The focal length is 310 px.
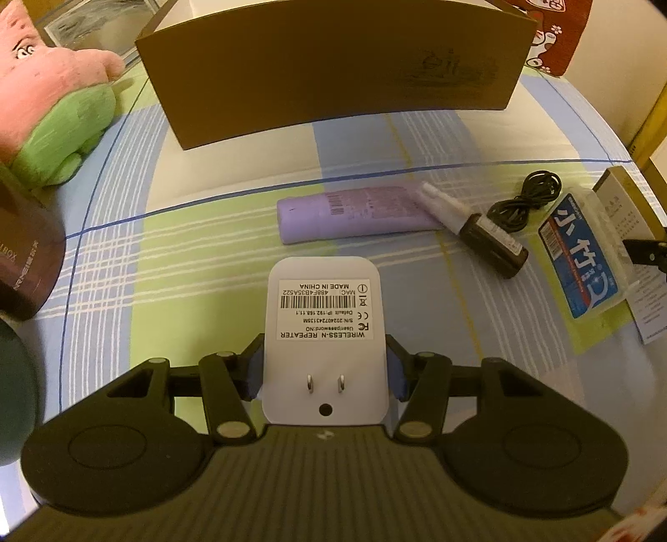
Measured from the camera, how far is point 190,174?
23.6 cm

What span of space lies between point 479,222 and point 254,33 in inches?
7.85

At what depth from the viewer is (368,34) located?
0.183m

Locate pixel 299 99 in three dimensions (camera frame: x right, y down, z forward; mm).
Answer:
(-21, -138, 232)

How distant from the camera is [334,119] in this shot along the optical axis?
260mm

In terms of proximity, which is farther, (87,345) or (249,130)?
(249,130)

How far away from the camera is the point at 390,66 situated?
0.704 ft

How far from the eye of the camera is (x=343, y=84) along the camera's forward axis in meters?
0.226

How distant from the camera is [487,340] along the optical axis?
6.69 inches

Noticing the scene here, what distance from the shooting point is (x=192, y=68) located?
0.586 feet

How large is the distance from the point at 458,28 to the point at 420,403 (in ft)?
0.872

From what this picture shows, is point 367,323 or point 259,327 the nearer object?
point 367,323

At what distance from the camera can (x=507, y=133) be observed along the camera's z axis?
10.10 inches

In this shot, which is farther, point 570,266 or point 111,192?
point 111,192

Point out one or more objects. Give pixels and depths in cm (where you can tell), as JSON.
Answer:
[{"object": "purple tube", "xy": [354, 212], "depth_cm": 18.9}, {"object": "coiled black cable", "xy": [522, 202]}, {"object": "white plug-in adapter", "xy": [323, 334], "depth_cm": 13.6}, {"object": "small dark dropper bottle", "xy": [492, 242], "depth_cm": 17.7}]

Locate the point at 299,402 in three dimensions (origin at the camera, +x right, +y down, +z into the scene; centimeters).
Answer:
(-1.1, 5.9, 12.4)

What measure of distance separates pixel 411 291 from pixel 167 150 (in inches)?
9.67

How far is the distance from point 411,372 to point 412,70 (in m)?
0.239
